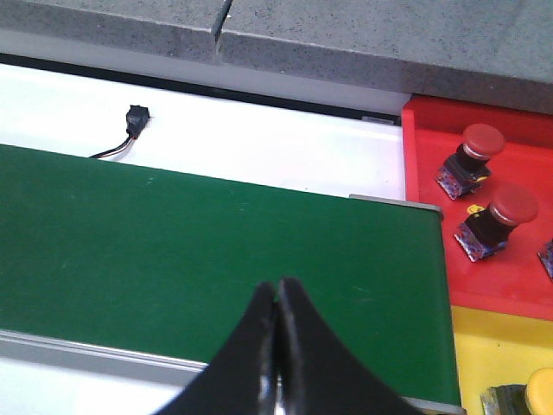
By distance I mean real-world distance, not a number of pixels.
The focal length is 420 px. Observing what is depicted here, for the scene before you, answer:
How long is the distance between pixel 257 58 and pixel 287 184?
0.456 feet

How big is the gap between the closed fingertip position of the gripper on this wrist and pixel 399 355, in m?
0.196

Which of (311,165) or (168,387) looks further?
(311,165)

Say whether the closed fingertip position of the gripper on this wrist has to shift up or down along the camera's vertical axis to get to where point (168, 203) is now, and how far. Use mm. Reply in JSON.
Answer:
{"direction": "up", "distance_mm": 27}

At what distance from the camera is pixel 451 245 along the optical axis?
1.347 ft

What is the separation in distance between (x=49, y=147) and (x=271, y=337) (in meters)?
0.448

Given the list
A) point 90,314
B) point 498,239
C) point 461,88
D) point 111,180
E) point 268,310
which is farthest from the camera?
point 461,88

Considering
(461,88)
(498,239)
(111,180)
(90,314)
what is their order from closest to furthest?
(90,314) < (111,180) < (498,239) < (461,88)

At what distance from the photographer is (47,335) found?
0.896ft

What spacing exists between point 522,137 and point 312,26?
268mm

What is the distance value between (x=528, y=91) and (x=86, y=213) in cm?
43.2

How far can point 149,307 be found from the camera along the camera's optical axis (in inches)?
11.32

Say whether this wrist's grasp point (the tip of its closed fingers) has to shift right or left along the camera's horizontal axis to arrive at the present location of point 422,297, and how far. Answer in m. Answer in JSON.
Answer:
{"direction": "right", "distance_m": 0.103}

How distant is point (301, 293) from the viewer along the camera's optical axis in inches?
4.09

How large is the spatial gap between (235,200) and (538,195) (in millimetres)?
329

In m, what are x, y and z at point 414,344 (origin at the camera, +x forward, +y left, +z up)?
(0.285, -0.094, -0.098)

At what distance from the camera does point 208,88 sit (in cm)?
52.7

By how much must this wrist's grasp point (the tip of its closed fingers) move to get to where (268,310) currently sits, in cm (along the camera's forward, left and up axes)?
(-2.3, 0.4, 0.7)

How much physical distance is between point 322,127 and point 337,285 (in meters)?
0.243

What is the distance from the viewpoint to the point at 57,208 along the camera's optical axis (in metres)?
0.328

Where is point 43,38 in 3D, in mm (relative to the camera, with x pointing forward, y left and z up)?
(487, 261, 180)

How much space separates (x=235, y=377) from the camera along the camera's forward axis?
0.230 feet

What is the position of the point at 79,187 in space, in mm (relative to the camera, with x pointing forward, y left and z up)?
(341, 155, 8)

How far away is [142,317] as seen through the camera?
11.16 inches

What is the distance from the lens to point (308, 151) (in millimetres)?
475

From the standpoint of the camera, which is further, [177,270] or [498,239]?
[498,239]

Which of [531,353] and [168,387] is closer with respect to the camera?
[168,387]
